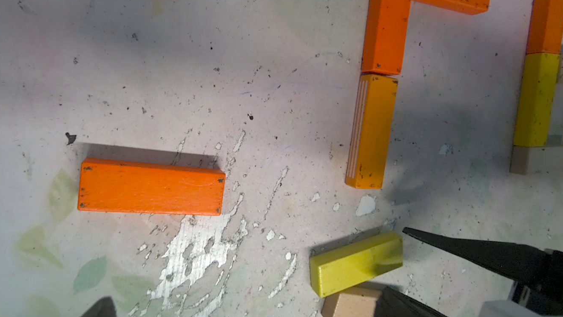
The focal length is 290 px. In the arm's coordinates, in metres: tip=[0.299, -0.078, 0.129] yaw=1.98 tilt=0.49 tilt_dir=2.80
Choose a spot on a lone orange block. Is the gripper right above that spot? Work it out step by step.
Lone orange block: pixel (151, 186)
Spot straight below the gripper: (192, 200)
Offset right in the image ≈ -0.025 m
Offset up in the image ≈ 0.011 m
Image right, in the arm's axes = (cos(yaw), sin(yaw)) = (cos(1.98), sin(1.98)) = (-0.398, 0.917)
Image up, in the arm's axes = (-sin(yaw), cos(yaw)) = (-0.917, -0.398)
Move = offset right × image right + offset up × image up = -0.025 × (-0.398, 0.917) + 0.011 × (-0.917, -0.398) = (0.000, -0.027) m
New position = tip + move = (0.299, -0.078) + (0.000, -0.027) = (0.299, -0.105) m
Distance to move = √(0.000² + (-0.027)²) = 0.027 m
Lined up (within 0.02 m)? 0.027 ≥ 0.02, so no
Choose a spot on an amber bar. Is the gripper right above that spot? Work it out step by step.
Amber bar: pixel (373, 130)
Spot straight below the gripper: (192, 200)
Offset right in the image ≈ 0.147 m
Offset up in the image ≈ 0.038 m
Image right, in the arm's axes = (cos(yaw), sin(yaw)) = (cos(1.98), sin(1.98)) = (-0.398, 0.917)
Image up, in the arm's axes = (-sin(yaw), cos(yaw)) = (-0.917, -0.398)
Move = offset right × image right + offset up × image up = 0.147 × (-0.398, 0.917) + 0.038 × (-0.917, -0.398) = (-0.093, 0.120) m
New position = tip + move = (0.299, -0.078) + (-0.093, 0.120) = (0.206, 0.042) m
Distance to move = √((-0.093)² + 0.120²) = 0.152 m
Lined up (within 0.02 m)? 0.152 ≥ 0.02, so no
